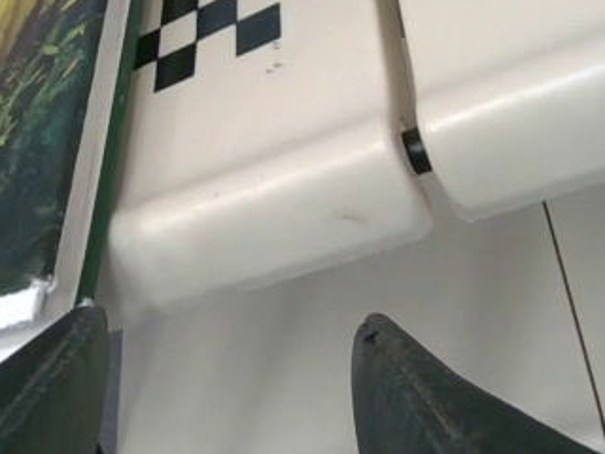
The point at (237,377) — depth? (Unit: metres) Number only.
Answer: 0.400
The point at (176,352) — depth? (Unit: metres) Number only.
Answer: 0.426
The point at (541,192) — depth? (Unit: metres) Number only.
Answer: 0.158
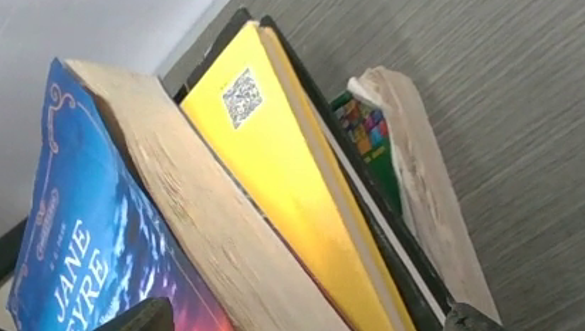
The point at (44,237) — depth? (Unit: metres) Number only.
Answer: 0.277
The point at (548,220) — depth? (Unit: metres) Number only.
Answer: 0.248
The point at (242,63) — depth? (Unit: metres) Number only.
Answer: 0.239
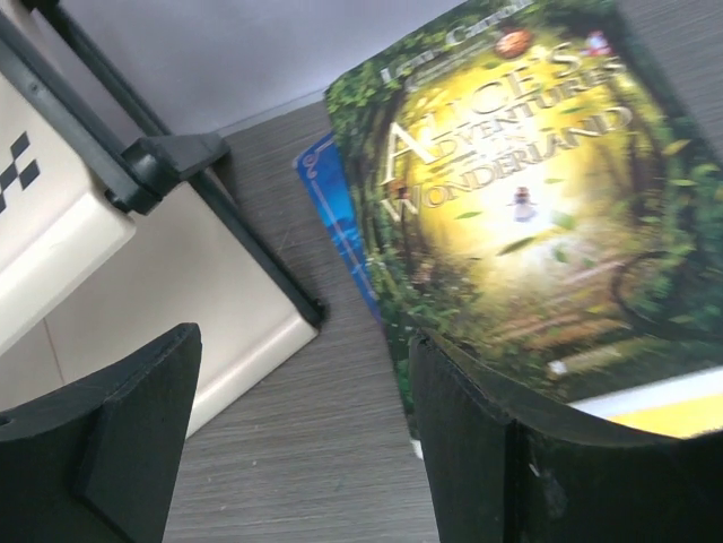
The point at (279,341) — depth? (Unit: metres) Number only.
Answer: 0.376
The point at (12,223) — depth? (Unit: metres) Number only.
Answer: 0.208
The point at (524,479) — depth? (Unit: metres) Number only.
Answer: 0.074
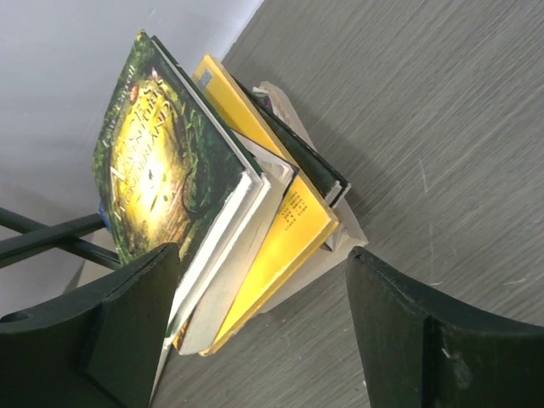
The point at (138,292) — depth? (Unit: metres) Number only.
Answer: 0.105
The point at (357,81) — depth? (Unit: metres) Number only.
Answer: 0.339
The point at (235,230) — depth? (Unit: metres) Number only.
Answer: 0.206
